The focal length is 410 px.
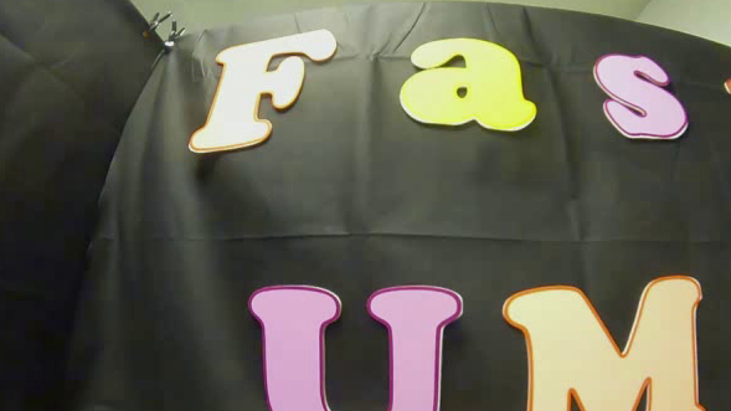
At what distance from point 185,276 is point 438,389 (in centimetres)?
42.6

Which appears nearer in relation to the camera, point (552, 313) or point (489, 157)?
point (552, 313)

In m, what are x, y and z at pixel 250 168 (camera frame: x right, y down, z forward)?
(-0.188, -0.073, 0.630)

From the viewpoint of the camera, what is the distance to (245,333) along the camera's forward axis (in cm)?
52.4

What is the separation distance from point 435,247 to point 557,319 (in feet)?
0.66

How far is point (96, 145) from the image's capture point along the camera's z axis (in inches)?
23.63

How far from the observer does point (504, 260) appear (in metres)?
0.51

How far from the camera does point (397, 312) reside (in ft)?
1.62

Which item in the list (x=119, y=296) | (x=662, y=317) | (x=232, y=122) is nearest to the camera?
(x=662, y=317)

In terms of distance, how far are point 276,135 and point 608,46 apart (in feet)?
2.31

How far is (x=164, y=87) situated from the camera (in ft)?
2.45

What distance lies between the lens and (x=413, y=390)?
17.89 inches

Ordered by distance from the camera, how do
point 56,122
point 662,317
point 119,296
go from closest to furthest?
point 662,317
point 56,122
point 119,296

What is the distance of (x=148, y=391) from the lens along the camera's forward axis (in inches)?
20.20

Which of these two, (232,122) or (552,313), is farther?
(232,122)

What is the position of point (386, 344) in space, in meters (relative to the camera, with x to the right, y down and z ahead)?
(0.028, 0.204, 0.485)

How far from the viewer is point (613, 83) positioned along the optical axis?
0.62 metres

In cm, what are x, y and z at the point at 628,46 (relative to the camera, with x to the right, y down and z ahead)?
(55.9, -41.6, 65.7)

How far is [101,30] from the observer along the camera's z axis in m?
0.58

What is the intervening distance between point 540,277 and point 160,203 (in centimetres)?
62.2

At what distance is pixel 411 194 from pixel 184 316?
408 millimetres

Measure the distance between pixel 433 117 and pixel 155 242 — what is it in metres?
0.52

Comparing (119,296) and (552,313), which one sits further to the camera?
(119,296)
